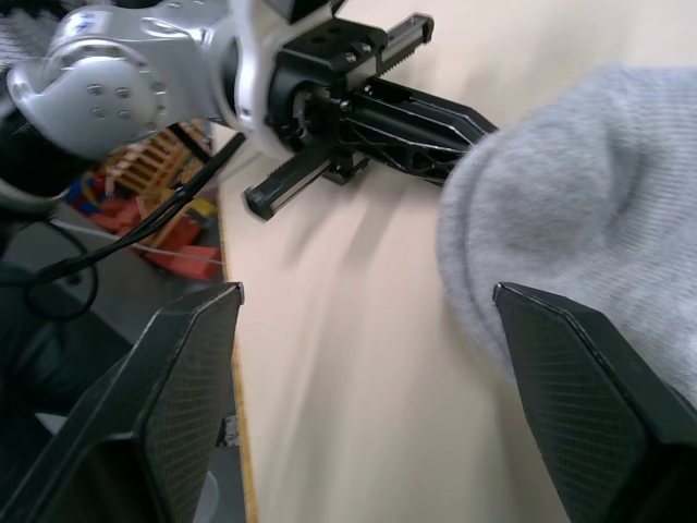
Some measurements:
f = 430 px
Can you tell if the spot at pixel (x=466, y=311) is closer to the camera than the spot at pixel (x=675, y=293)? no
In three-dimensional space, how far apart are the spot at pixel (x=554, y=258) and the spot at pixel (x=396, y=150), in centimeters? roughly 9.0 cm
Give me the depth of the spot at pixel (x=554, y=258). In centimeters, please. roughly 10.5 cm
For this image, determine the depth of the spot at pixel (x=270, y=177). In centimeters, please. roughly 17.3 cm
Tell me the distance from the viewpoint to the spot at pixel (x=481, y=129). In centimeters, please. roughly 15.9 cm
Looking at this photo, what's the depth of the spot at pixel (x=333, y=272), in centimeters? roughly 19.7 cm
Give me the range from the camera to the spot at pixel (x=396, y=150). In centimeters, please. roughly 17.7 cm
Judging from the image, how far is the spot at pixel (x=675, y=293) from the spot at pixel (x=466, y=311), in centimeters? roughly 4.7 cm
